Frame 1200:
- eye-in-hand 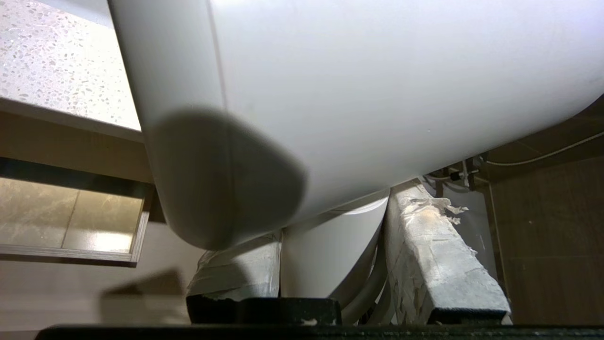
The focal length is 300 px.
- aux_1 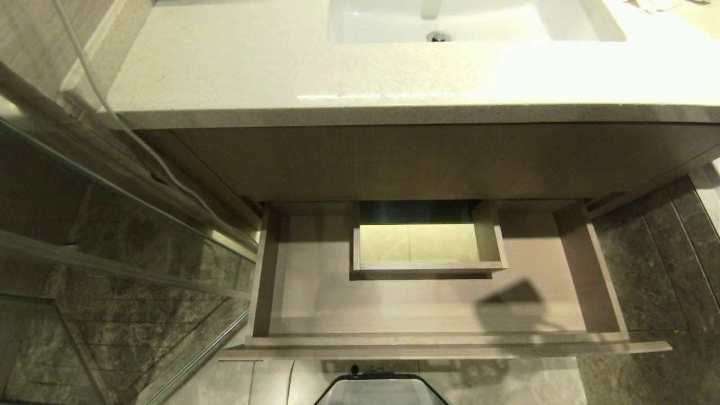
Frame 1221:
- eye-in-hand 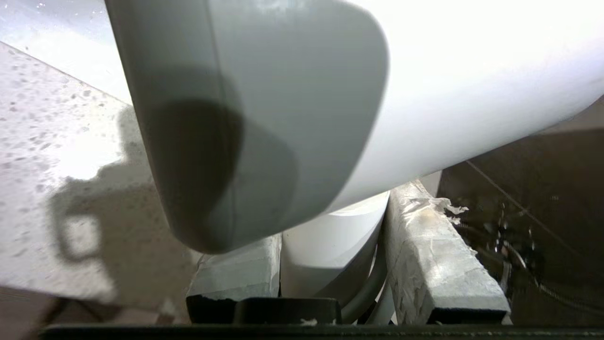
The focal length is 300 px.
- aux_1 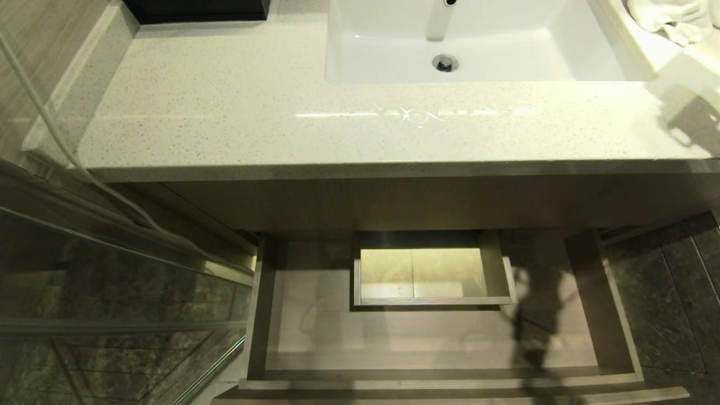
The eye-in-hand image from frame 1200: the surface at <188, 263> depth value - 0.898m
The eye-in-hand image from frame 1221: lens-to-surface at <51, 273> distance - 0.204m
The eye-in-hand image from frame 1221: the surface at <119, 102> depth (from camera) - 0.231m
